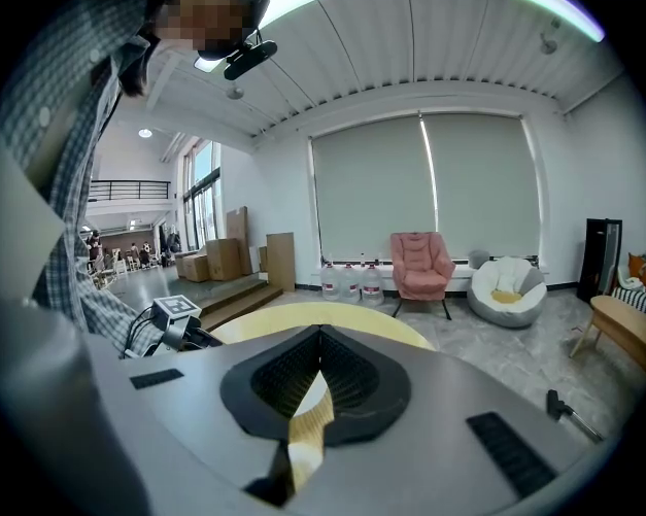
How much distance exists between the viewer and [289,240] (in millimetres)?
2483

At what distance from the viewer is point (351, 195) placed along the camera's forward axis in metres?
2.105

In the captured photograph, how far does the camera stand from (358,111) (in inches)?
65.94

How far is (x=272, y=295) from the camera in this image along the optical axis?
85.59 inches

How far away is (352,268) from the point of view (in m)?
2.053

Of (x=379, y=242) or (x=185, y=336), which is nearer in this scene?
(x=185, y=336)

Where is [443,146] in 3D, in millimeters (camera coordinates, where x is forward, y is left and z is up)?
(1441, -1552, 1416)

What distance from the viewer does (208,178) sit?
3306mm

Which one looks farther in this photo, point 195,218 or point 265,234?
point 195,218

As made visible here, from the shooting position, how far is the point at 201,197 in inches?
142.14

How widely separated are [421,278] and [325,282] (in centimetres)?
120.4

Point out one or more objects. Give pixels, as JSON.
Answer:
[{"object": "white beanbag", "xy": [508, 289]}]

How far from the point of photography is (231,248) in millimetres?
2439

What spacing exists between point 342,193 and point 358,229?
1.884ft

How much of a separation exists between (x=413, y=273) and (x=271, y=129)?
311.1 centimetres

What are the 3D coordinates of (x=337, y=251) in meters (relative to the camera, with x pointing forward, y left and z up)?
(2.336, -0.217, 0.093)

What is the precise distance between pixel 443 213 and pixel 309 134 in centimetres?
225.0

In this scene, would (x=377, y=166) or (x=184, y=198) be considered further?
(x=184, y=198)
